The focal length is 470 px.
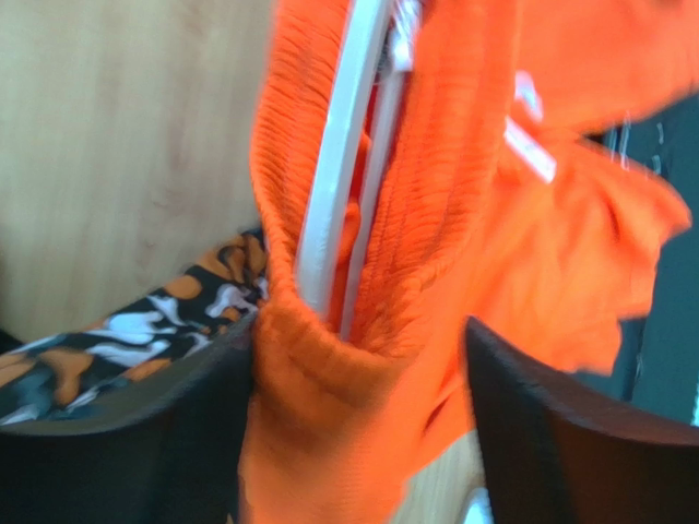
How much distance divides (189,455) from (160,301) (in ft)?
0.767

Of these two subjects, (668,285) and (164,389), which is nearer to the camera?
(164,389)

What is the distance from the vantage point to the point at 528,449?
0.287 feet

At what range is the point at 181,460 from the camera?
8.4 centimetres

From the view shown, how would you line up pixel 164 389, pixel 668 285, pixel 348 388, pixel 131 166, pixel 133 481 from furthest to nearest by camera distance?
1. pixel 131 166
2. pixel 668 285
3. pixel 348 388
4. pixel 164 389
5. pixel 133 481

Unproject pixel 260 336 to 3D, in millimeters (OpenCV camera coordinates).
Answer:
(-24, 20, 129)

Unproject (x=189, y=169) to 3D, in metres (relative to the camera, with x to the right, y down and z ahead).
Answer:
(-0.153, -0.089, 0.458)

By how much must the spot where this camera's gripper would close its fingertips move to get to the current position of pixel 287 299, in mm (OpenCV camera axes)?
(-19, -11, -36)

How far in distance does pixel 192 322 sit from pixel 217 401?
0.693ft

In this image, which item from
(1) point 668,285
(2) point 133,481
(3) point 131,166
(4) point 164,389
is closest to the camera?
(2) point 133,481

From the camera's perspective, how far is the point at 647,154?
0.409 metres

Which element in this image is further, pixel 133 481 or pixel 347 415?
pixel 347 415

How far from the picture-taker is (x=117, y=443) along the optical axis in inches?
2.47

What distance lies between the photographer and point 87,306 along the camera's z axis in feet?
1.527

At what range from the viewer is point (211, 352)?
110 millimetres

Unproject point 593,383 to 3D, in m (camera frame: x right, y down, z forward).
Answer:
(0.218, 0.109, 0.409)

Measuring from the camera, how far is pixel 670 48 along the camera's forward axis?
0.390 meters

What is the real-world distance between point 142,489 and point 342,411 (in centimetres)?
6.0

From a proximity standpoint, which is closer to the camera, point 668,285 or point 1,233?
point 668,285

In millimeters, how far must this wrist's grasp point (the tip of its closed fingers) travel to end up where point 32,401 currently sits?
143

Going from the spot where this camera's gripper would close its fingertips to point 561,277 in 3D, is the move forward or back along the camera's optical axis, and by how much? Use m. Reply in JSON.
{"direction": "forward", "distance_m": 0.256}

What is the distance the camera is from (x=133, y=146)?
1.524ft

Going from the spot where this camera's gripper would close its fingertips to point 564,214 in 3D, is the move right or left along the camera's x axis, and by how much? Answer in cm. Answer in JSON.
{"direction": "right", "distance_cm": 18.3}

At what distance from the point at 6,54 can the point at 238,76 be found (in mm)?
240

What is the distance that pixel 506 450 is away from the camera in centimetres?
10.1

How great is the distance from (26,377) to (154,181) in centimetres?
29.6

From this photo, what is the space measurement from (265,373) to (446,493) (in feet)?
1.208
